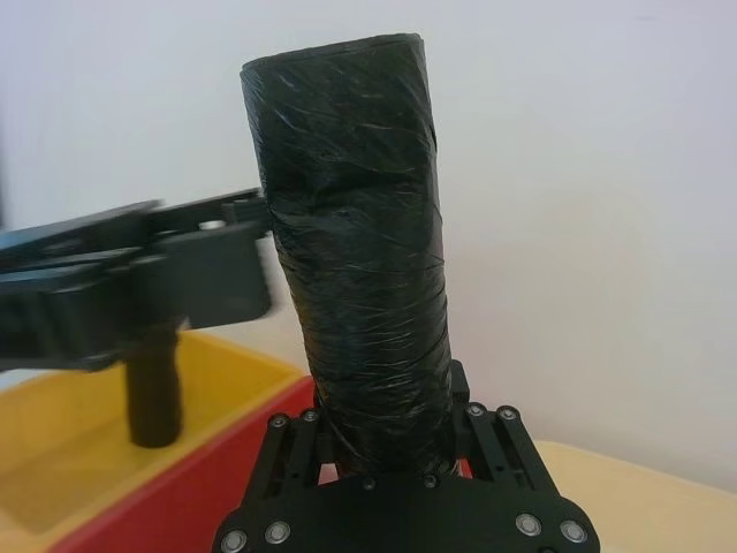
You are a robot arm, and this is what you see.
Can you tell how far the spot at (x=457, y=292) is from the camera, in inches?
~16.9 in
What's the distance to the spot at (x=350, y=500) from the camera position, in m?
~0.107 m
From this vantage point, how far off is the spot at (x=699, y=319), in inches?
~13.8 in
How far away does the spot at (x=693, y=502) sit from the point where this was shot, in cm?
~31.1 cm
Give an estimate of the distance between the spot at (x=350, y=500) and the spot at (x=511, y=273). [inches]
~13.0 in
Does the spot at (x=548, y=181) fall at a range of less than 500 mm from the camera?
Yes
